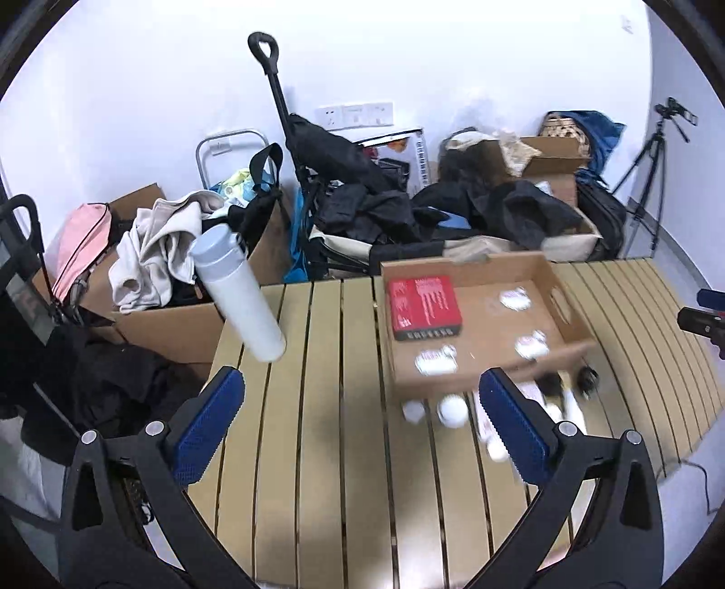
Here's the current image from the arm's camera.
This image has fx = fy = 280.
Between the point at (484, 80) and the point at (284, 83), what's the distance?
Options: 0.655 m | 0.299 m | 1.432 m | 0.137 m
0.655 m

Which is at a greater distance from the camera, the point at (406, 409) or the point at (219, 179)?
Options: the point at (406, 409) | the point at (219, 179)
the point at (219, 179)

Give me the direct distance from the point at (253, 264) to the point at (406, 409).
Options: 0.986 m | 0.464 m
0.464 m

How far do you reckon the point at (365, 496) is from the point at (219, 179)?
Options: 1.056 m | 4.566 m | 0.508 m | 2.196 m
1.056 m

